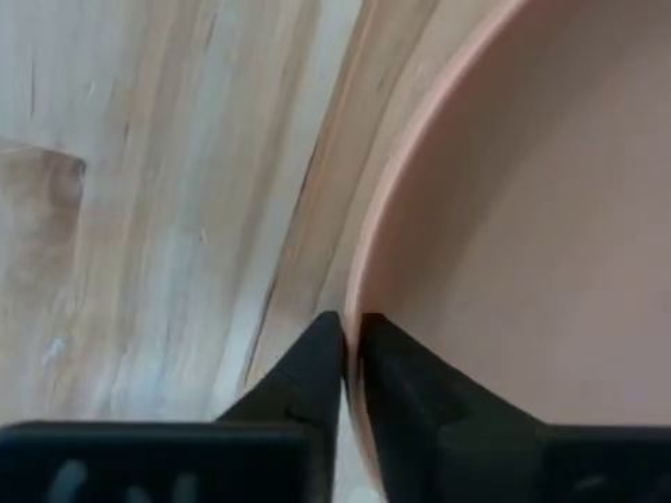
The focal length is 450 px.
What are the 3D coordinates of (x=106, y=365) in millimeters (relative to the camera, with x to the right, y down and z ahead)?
(-59, 29, 113)

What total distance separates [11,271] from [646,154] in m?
0.153

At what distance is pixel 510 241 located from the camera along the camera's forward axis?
11.5cm

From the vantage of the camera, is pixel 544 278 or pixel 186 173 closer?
pixel 186 173

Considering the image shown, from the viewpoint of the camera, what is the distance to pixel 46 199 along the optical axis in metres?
0.096

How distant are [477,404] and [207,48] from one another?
0.268ft

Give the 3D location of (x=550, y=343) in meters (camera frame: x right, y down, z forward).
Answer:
(0.059, 0.025, 0.126)

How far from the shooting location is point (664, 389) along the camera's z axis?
138 mm

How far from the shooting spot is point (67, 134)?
92 mm

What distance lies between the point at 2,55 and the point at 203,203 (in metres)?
0.048

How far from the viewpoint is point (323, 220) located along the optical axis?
108 mm

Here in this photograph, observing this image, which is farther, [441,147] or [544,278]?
[544,278]

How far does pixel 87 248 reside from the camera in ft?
0.332

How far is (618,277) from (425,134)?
0.237 feet

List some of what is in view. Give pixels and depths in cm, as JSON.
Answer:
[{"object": "plate", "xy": [564, 238], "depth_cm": 11.7}]

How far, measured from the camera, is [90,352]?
111 mm

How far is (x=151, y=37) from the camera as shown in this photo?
0.288 ft
